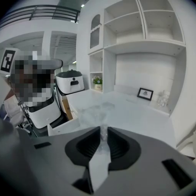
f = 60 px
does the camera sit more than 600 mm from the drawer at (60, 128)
No
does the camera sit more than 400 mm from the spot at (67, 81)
Yes
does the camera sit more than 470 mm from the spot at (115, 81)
Yes
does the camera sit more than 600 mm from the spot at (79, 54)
Yes
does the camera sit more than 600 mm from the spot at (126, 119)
No
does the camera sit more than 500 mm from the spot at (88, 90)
Yes
